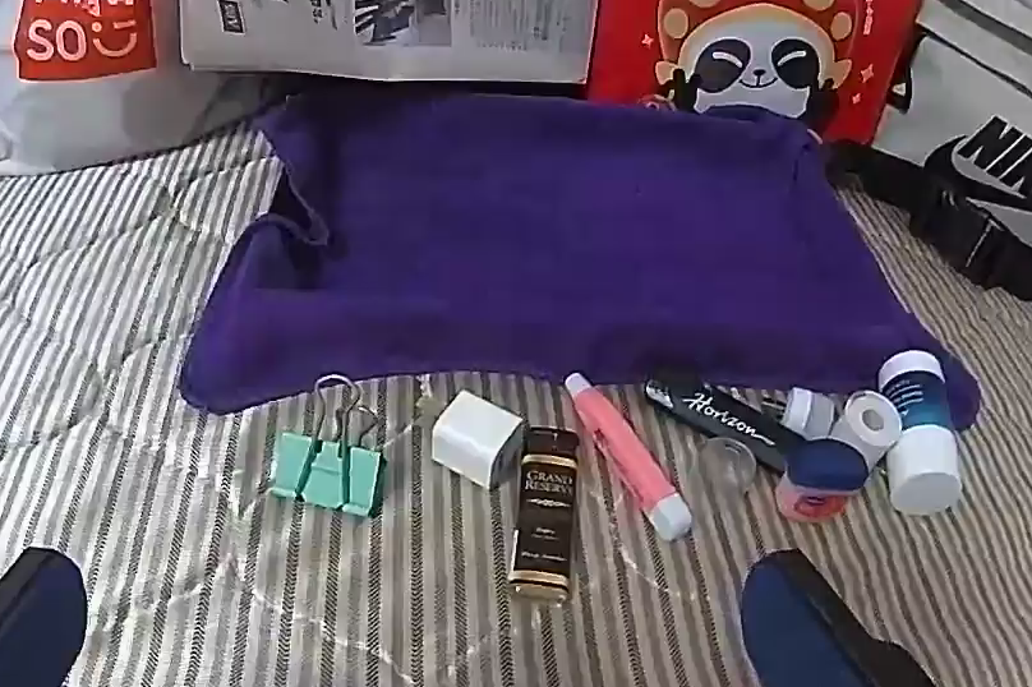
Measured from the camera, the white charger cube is 12 in away.
